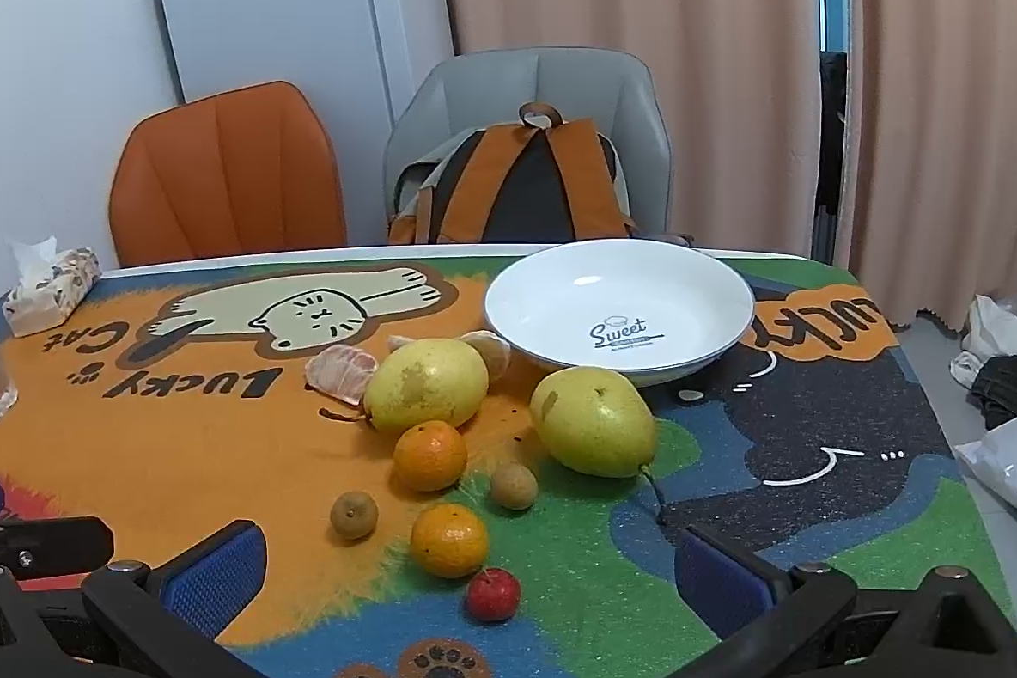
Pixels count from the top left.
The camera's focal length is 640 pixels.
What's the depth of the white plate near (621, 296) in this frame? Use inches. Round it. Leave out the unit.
21

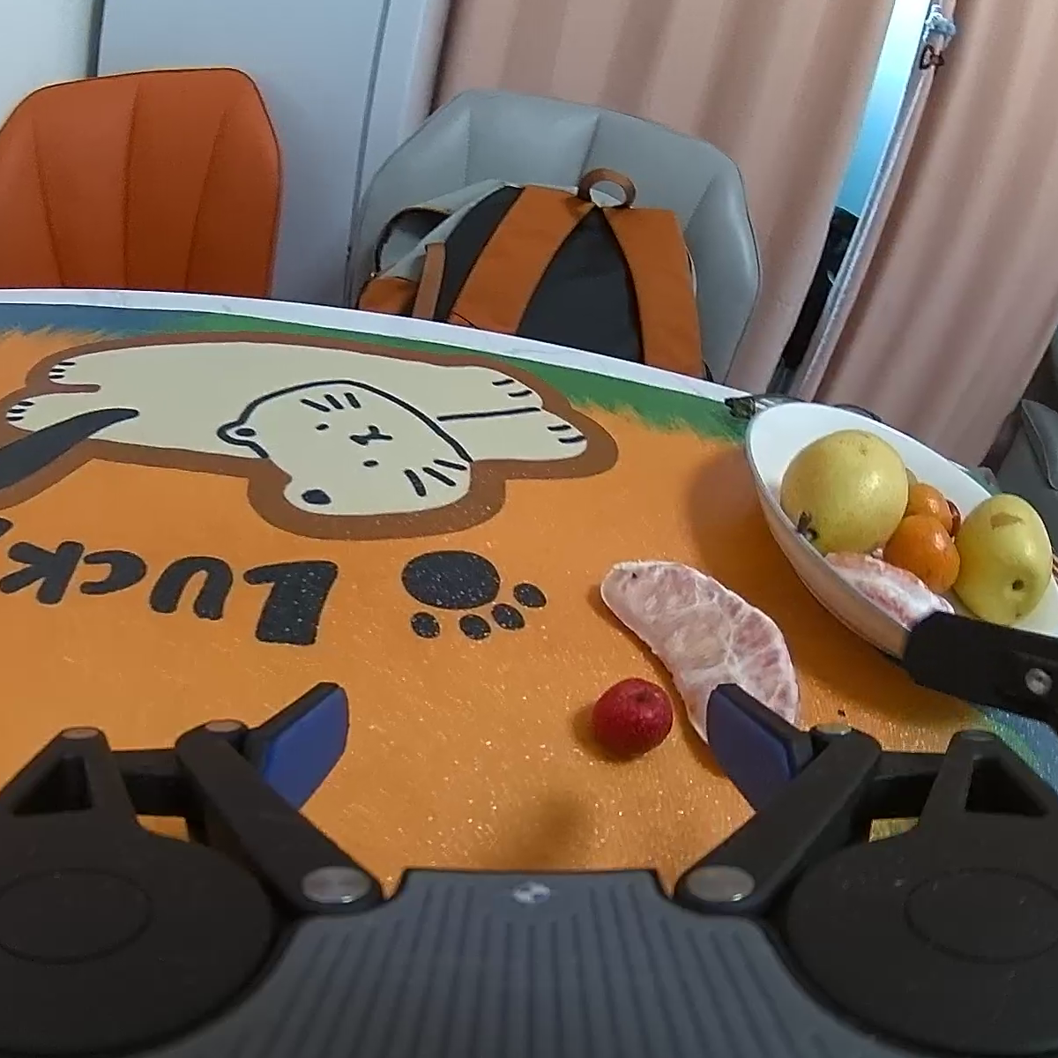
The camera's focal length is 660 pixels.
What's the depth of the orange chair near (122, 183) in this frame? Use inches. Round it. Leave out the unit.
27

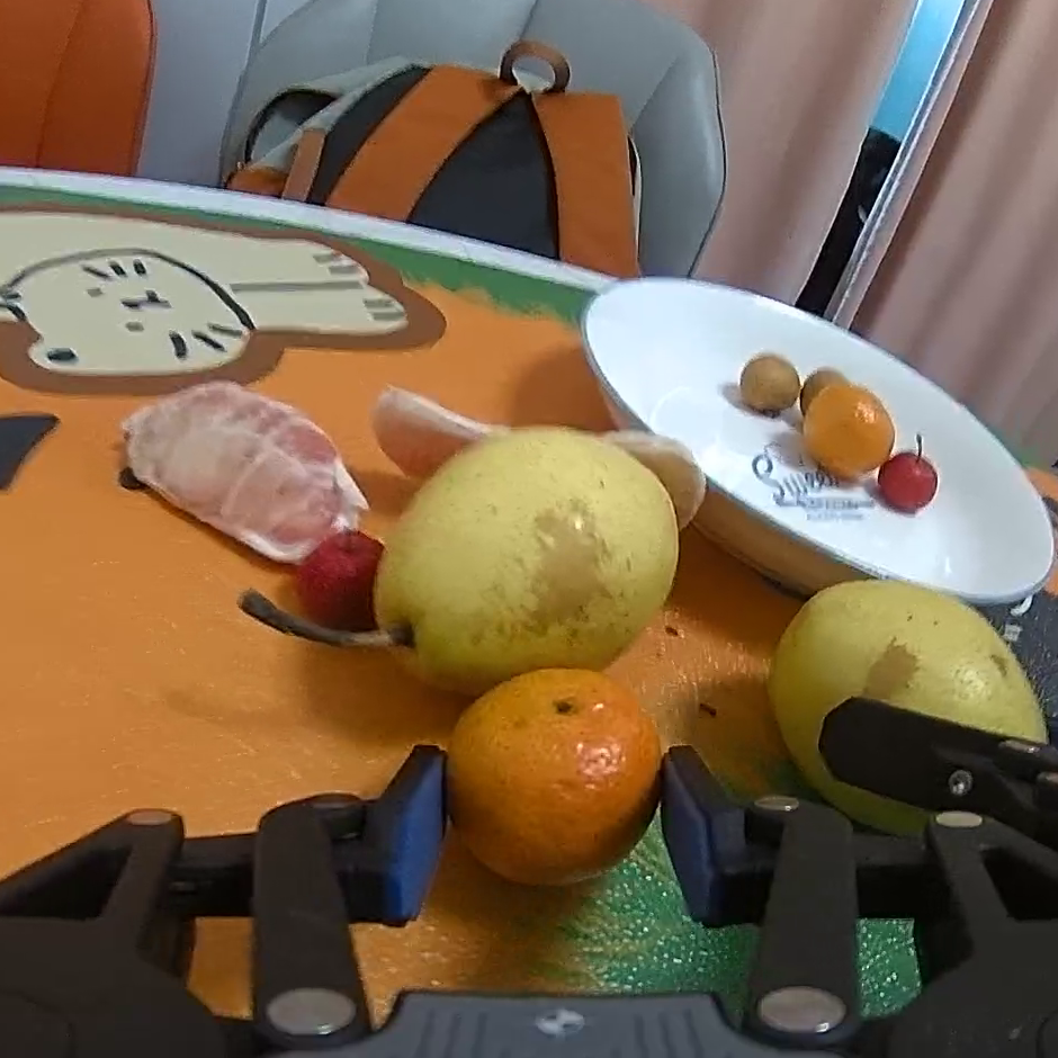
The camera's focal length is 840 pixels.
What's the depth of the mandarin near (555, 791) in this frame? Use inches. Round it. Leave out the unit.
5

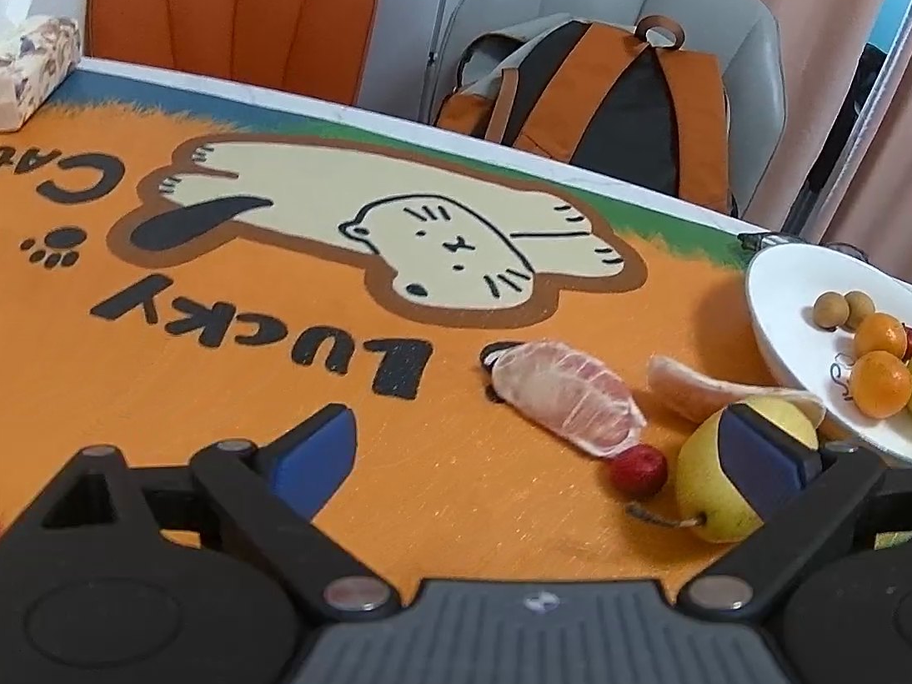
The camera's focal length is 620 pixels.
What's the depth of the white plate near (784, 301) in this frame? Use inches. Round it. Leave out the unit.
16

